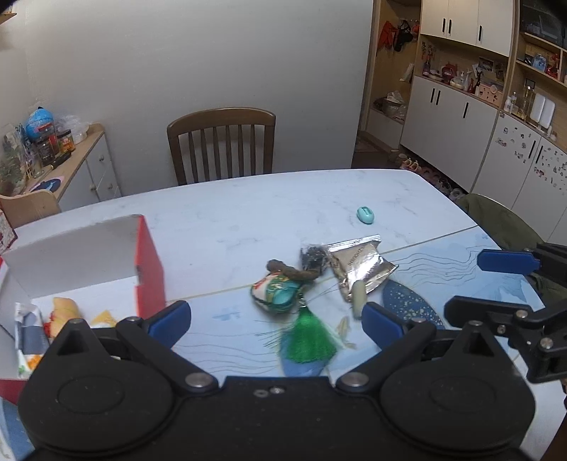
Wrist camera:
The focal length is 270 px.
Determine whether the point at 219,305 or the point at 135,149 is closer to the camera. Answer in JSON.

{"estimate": "point at 219,305"}

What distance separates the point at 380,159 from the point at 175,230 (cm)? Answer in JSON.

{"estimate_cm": 259.1}

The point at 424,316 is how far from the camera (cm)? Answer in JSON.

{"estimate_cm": 33.6}

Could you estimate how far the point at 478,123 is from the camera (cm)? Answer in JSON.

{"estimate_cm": 148.4}

